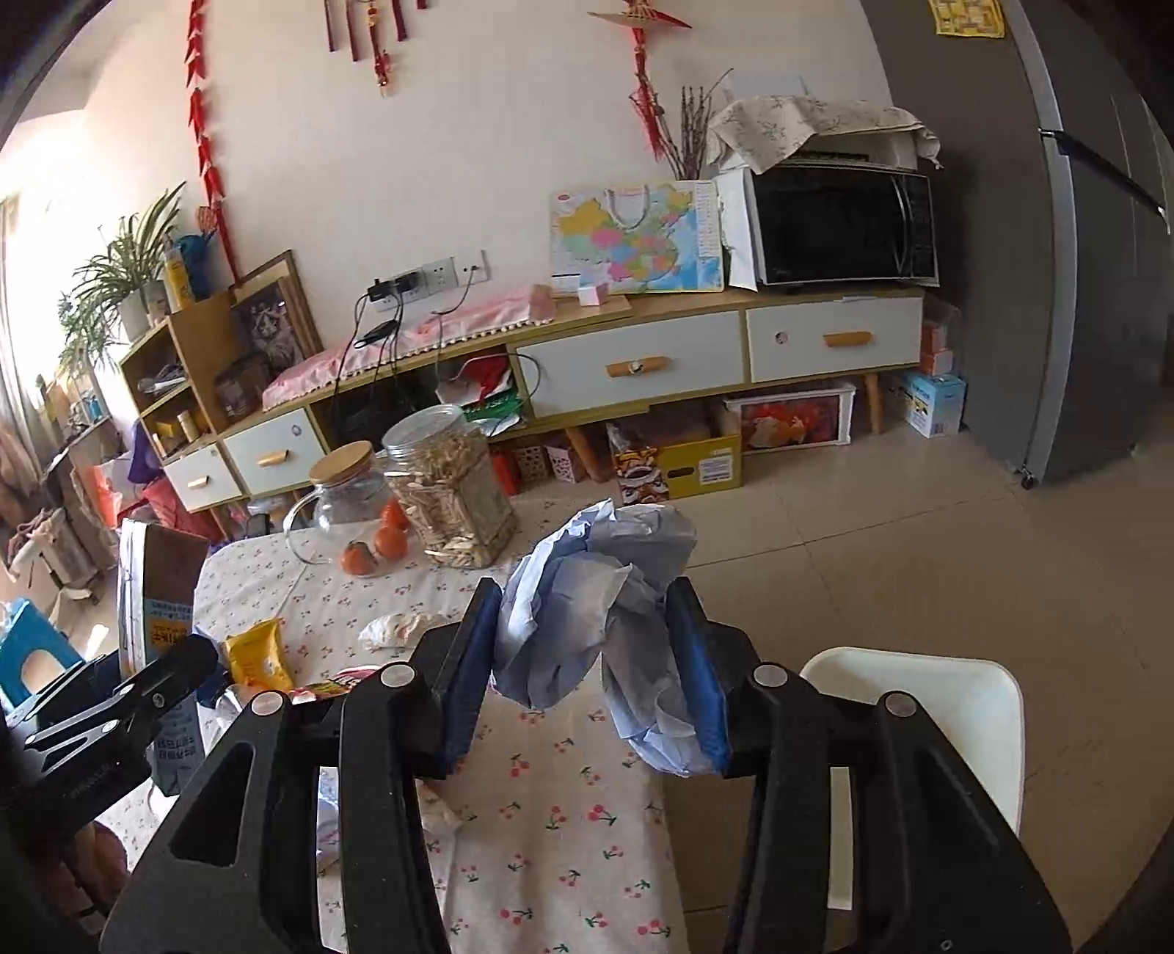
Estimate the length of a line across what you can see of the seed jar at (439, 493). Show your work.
Actual size ≈ 9.7 cm
Edges: (403, 507), (494, 473)
Size in pixels = √((494 − 403)² + (507 − 473)²) = 97 px
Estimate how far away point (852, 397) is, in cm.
95.0
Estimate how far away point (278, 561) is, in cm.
51.9
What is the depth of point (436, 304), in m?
1.103
